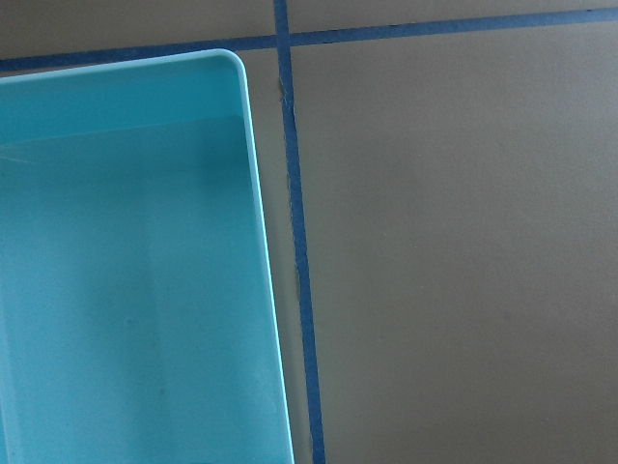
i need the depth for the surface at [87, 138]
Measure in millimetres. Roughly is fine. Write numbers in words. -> three hundred fifty-two millimetres
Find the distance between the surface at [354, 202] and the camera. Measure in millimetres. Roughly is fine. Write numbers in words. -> three hundred fifty-eight millimetres
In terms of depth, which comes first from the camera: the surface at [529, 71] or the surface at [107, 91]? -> the surface at [107, 91]
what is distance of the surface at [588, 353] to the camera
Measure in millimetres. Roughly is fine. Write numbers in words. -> three hundred sixty-two millimetres
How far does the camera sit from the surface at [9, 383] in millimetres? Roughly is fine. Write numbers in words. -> three hundred fifty-two millimetres
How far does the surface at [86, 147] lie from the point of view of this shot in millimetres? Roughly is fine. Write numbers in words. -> three hundred fifty-two millimetres
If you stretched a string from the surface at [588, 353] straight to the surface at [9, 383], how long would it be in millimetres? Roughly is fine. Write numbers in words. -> four hundred sixty-six millimetres
